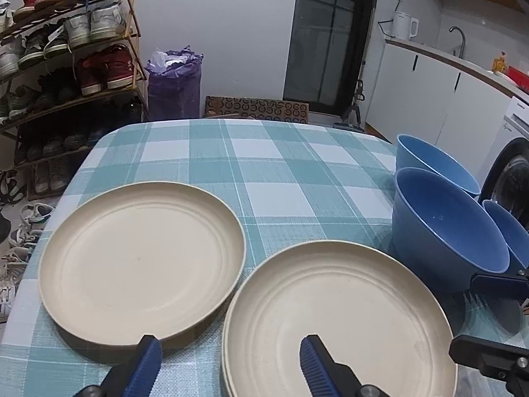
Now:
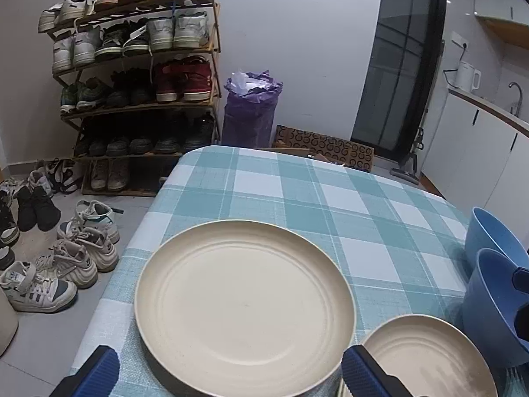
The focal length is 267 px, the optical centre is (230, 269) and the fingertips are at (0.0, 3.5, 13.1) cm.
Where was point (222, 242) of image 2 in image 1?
[119, 208]
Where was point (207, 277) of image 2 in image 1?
[104, 242]
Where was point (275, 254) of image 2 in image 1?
[168, 208]
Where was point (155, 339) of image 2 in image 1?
[59, 306]
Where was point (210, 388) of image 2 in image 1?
[103, 339]
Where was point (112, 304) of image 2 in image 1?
[29, 283]
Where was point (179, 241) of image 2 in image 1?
[79, 215]
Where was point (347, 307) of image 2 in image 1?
[239, 242]
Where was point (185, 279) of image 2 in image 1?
[85, 248]
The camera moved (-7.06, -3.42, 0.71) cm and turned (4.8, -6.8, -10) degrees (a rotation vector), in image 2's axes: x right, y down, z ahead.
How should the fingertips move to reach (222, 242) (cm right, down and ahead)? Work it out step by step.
Same point in image 1: (119, 208)
Lens distortion: too large to triangulate
Depth by eye ≈ 28.8 cm
Right of the camera = (x - centre x) · depth / focal length = (222 - 230) · 28.8 / 267 = -0.9 cm
Down from the camera = (y - centre y) · depth / focal length = (242 - 269) · 28.8 / 267 = -2.9 cm
Offset = (right, down, depth) - fingertips = (-0.9, -2.9, 28.8) - (0.0, 3.5, 13.1) = (-0.9, -6.4, 15.7) cm
Is that point where the fingertips would close? no
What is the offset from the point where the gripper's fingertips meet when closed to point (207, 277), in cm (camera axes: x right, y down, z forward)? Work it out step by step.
Same point in image 1: (104, 242)
Lens distortion: too large to triangulate
Depth by eye ≈ 26.1 cm
Right of the camera = (x - centre x) · depth / focal length = (207 - 230) · 26.1 / 267 = -2.2 cm
Down from the camera = (y - centre y) · depth / focal length = (277 - 269) · 26.1 / 267 = 0.8 cm
Offset = (right, down, depth) - fingertips = (-2.2, 0.8, 26.1) - (0.0, 3.5, 13.1) = (-2.2, -2.7, 13.0) cm
Is that point where the fingertips would close? no
